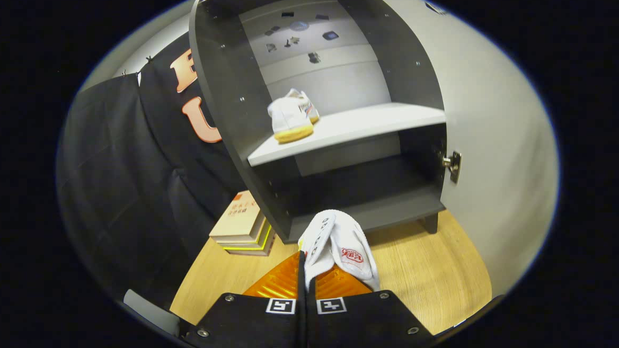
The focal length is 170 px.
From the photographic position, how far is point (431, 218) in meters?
0.314

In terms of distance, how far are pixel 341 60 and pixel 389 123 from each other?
334 millimetres

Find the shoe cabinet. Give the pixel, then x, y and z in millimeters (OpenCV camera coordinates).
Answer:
(224, 89), at (-139, -163, 231)

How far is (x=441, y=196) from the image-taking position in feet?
0.867

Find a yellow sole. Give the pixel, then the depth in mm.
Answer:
(294, 134), 246 mm

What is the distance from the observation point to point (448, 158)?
224 mm

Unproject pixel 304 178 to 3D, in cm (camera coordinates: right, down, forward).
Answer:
(-1.4, 1.5, 55.8)

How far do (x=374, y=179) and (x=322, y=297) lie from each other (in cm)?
39.8

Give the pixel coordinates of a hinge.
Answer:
[452, 165]

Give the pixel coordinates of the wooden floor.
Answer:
(436,279)

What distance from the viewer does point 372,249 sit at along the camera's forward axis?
360 millimetres

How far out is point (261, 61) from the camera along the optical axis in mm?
407

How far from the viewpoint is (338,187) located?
454 mm

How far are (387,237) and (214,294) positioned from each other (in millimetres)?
518

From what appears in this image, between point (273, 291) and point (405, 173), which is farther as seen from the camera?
point (405, 173)

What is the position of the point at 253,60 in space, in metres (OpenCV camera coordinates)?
(-0.158, -0.380, 0.378)

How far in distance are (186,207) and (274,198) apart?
2.515 feet

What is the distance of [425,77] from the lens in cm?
21.1

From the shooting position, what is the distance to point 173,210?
71.3cm

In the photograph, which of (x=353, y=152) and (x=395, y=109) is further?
(x=353, y=152)

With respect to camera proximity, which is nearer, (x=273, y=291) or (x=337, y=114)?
(x=273, y=291)
